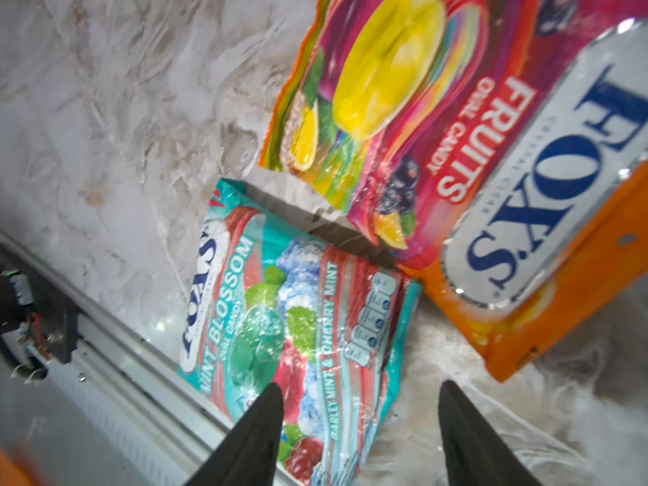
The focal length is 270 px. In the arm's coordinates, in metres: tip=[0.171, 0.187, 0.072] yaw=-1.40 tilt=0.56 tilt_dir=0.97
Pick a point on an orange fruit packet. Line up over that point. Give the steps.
Orange fruit packet: pixel (441, 138)
Going straight down, the gripper lands at: (390, 356)
Gap right in the image ~ 0.020 m
Gap up in the image ~ 0.087 m
Image right, in the arm's axes = (cos(yaw), sin(yaw)) = (cos(-1.40), sin(-1.40)) = (0.170, -0.985)
Image up, in the arm's axes = (-sin(yaw), cos(yaw)) = (0.985, 0.170)
Move = gap right * image right + gap up * image up = 0.020 * (0.170, -0.985) + 0.087 * (0.985, 0.170) = (0.089, -0.005) m
Target = tip + move = (0.171, 0.187) + (0.089, -0.005) = (0.260, 0.182) m
Length of the move = sqrt(0.089**2 + (-0.005)**2) = 0.089 m
Lined up to begin with (within 0.02 m)? 0.089 >= 0.02, so no
